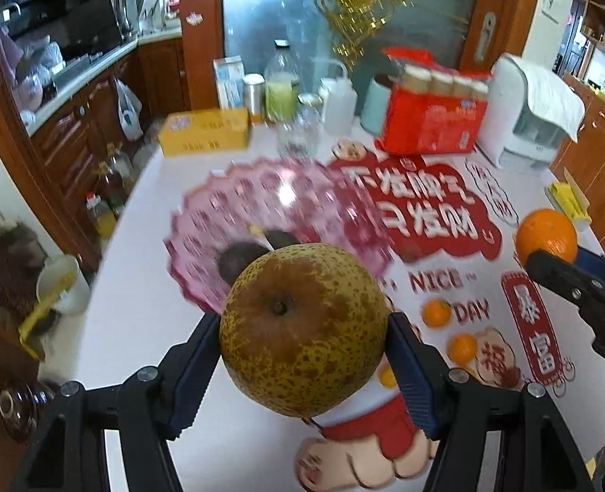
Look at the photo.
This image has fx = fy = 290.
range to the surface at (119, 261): 37.5cm
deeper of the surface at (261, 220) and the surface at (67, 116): the surface at (67, 116)
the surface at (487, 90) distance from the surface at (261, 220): 60.3cm
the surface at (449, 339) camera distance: 33.7cm
